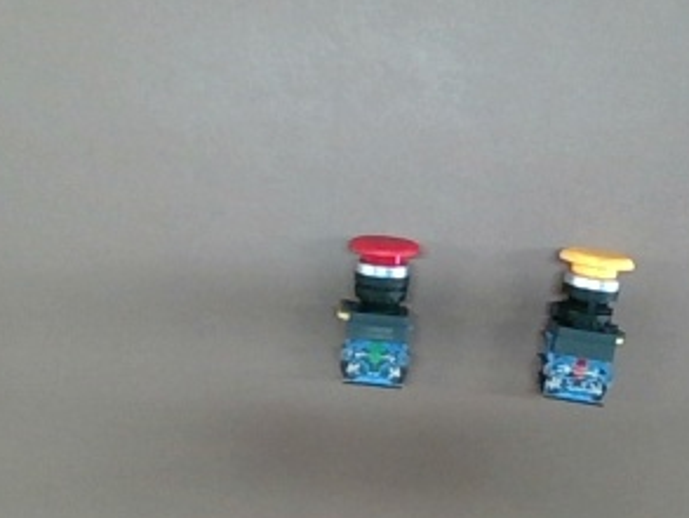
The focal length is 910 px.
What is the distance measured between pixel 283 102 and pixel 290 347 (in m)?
0.14

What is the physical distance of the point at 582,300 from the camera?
475mm

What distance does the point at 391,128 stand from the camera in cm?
49.6

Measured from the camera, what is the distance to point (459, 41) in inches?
19.23

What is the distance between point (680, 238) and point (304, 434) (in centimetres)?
23.5

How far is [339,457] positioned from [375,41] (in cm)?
23.2

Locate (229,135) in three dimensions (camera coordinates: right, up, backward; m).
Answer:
(-0.063, 0.067, -0.501)

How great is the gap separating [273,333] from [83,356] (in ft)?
0.36

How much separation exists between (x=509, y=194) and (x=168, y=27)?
0.20 m

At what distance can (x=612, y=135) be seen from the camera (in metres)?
0.49

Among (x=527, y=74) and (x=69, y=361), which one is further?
(x=69, y=361)

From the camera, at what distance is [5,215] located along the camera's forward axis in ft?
1.68

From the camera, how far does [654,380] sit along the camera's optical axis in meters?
0.50

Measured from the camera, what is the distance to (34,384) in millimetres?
523

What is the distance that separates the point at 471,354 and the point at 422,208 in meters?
0.09

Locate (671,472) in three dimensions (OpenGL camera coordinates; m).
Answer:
(0.185, -0.120, -0.508)

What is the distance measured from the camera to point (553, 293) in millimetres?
501

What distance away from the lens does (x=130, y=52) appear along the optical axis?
1.637ft

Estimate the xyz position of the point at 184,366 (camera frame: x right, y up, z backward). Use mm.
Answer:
(-91, -61, -517)
